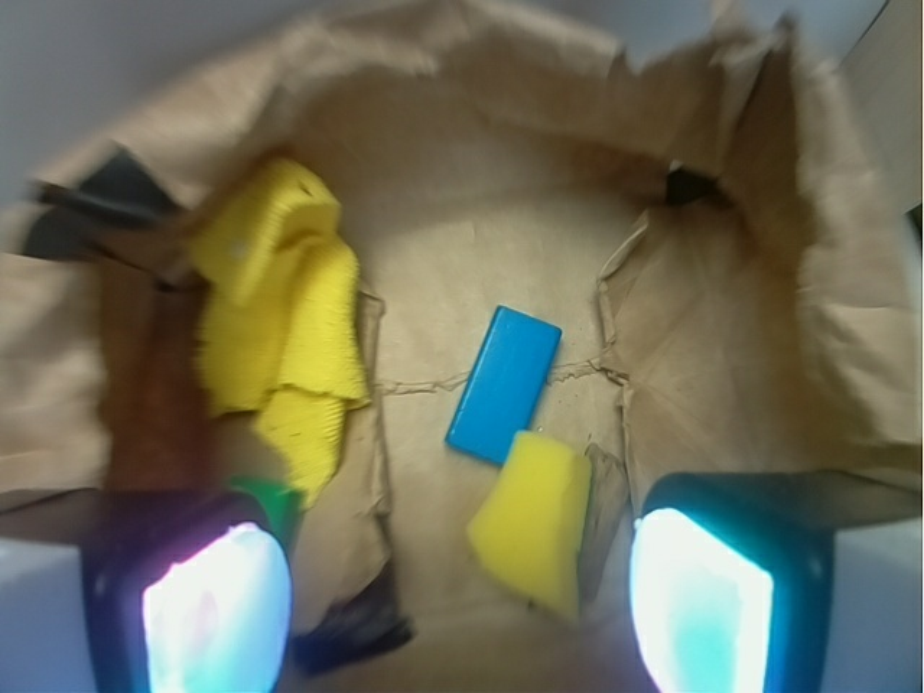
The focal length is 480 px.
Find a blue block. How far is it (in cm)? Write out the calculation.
Position in the image: (514, 360)
Edges: (477, 457), (532, 318)
Size in pixels = sqrt((532 - 477)^2 + (457 - 318)^2) = 149 px
Real size ≈ 6.1 cm
Distance from the camera = focal length * real size / size in pixels = 480 * 6.1 / 149 = 19.7 cm
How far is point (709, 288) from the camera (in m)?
0.204
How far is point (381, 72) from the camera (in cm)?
14.5
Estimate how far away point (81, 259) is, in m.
0.119
